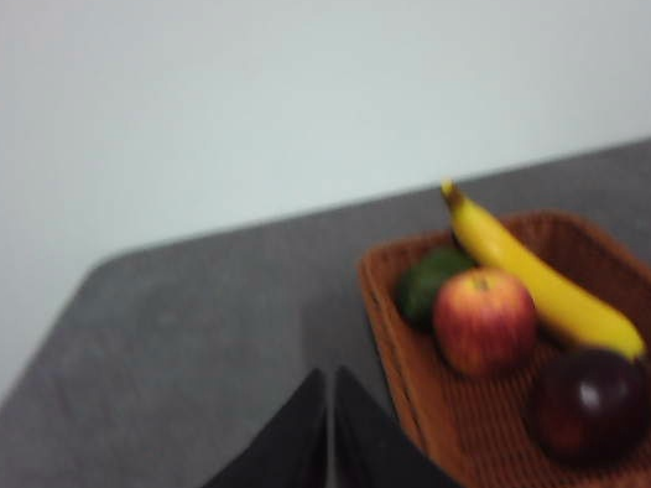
Looking at this photo, is pixel (110,134) farther from the camera than pixel (416,426)? (yes/no) Answer: Yes.
quick q: pixel (211,82) under 0.28 m from the cam? (yes/no) Answer: No.
Give me the depth of pixel (363,472). Answer: Pixel (363,472) sits about 0.083 m away.
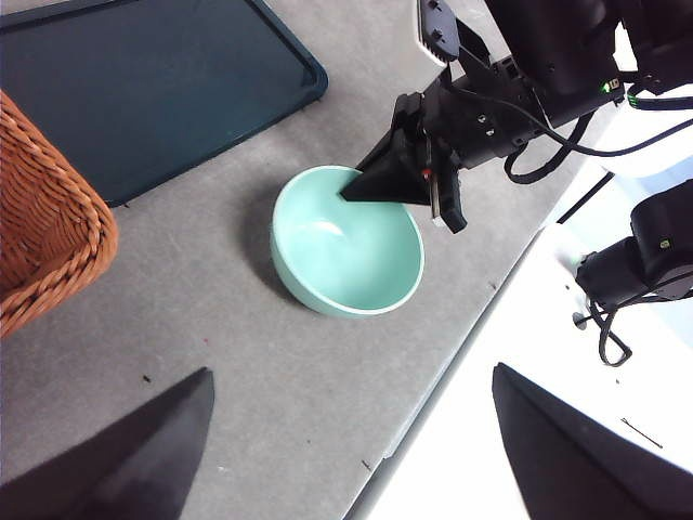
Looking at this photo, is pixel (575,343) farther from the camera than pixel (248,354)? (yes/no) Answer: Yes.
quick q: pixel (293,165) under 0.6 m from the cam? (yes/no) Answer: Yes.
Give me the depth of pixel (21,457). Answer: Pixel (21,457) sits about 0.262 m away.
